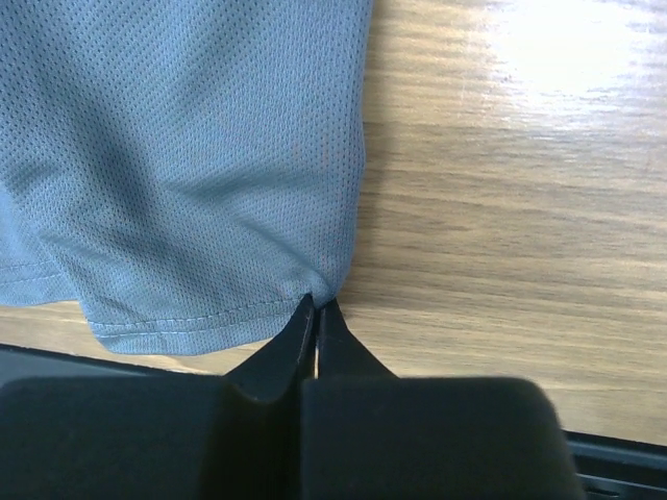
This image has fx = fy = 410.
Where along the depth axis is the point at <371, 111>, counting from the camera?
10.1cm
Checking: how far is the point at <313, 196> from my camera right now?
11.4cm
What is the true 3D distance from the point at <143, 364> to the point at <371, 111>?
18.3cm
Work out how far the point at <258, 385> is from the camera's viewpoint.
7.3cm
